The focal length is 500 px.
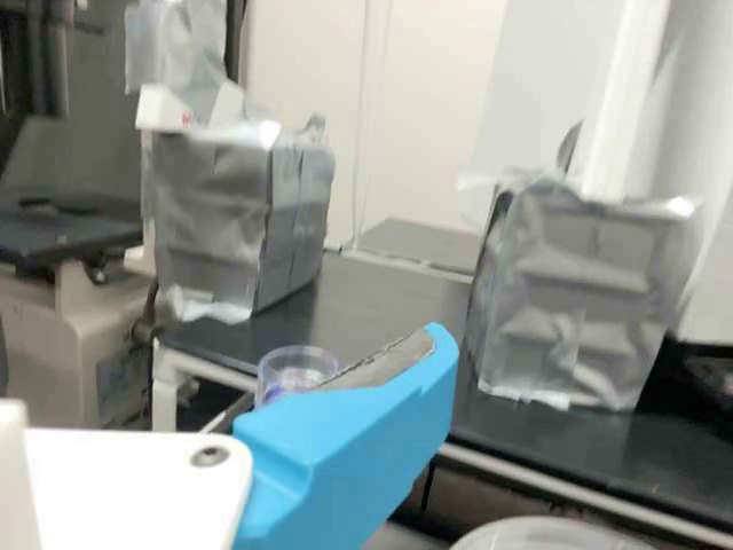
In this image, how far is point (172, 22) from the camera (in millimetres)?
303

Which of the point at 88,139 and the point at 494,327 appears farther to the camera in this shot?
the point at 88,139

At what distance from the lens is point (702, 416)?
0.285m

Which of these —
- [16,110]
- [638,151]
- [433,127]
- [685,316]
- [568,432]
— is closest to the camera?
[568,432]

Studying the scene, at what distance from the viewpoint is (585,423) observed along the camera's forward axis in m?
0.265

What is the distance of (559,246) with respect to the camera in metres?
0.260

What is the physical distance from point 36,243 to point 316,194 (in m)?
0.198

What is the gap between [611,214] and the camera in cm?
25.3

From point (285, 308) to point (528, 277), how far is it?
0.570 ft

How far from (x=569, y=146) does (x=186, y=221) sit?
0.251 metres

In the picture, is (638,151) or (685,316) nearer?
(685,316)

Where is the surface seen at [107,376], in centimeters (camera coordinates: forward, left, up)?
(41.0, 21.5, -8.3)

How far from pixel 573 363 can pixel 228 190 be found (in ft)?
0.762

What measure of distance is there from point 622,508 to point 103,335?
37.3cm

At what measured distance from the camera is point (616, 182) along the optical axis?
9.68 inches

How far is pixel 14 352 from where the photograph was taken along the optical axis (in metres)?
0.413

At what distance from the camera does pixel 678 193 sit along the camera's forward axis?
11.43 inches

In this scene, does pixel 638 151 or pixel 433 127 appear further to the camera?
pixel 433 127

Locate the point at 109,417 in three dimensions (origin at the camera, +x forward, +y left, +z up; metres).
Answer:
(0.420, 0.218, -0.119)

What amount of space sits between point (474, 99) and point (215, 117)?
0.819 meters

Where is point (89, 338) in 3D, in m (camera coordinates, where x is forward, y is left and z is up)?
(0.391, 0.218, -0.050)

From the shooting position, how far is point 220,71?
34.3 cm

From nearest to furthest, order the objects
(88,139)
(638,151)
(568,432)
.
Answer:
(568,432)
(638,151)
(88,139)
